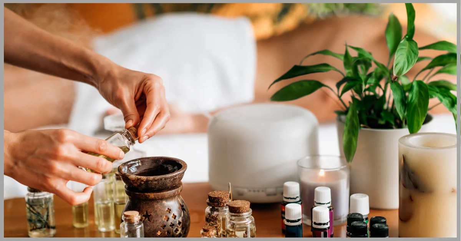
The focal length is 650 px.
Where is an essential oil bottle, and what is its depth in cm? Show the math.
Position in the image: (120, 142)
Edges: (85, 169), (137, 130)
Span in the image = √((137 − 85)² + (169 − 130)²) = 65 px
Actual span ≈ 7.8 cm
Depth = focal length × actual span / span in the image = 650 × 7.8 / 65 = 78.0 cm
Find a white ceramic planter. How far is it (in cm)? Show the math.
Position in the image: (376, 164)
Edges: (375, 208), (377, 129)
Span in the image = √((377 − 375)² + (208 − 129)²) = 79 px
Actual span ≈ 10.8 cm
Depth = focal length × actual span / span in the image = 650 × 10.8 / 79 = 88.9 cm
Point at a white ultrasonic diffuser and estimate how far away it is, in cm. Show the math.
Position in the image: (259, 149)
Edges: (209, 177), (315, 118)
Span in the image = √((315 − 209)² + (177 − 118)²) = 121 px
Actual span ≈ 16.8 cm
Depth = focal length × actual span / span in the image = 650 × 16.8 / 121 = 90.2 cm
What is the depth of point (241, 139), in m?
0.90
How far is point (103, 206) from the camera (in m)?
0.88
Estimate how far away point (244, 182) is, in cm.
90.7
